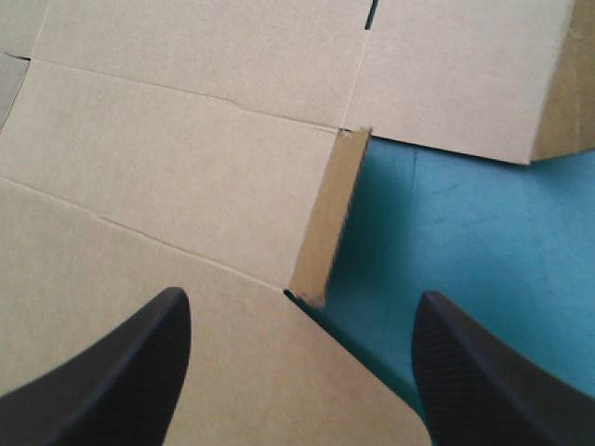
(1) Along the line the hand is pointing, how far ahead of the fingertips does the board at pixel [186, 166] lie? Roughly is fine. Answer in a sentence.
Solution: Only counting the approach direction, the board at pixel [186, 166] is forward of the fingertip plane by 20 centimetres.
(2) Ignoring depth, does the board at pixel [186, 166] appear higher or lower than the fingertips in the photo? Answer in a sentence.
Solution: In the photo, the board at pixel [186, 166] appears higher than the fingertips.
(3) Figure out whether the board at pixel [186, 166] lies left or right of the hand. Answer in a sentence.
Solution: Compared with the jaws, the board at pixel [186, 166] is off to the left.
